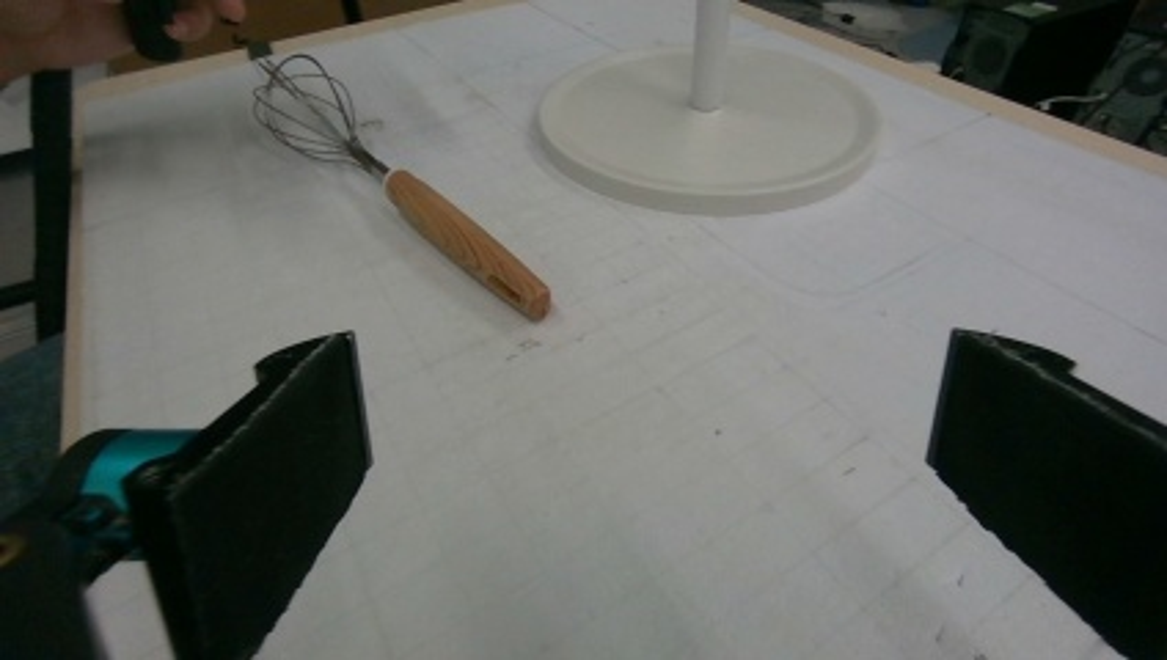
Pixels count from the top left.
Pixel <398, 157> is 0 millimetres above the table.
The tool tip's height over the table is 92 millimetres.
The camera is 176 millimetres above the table.
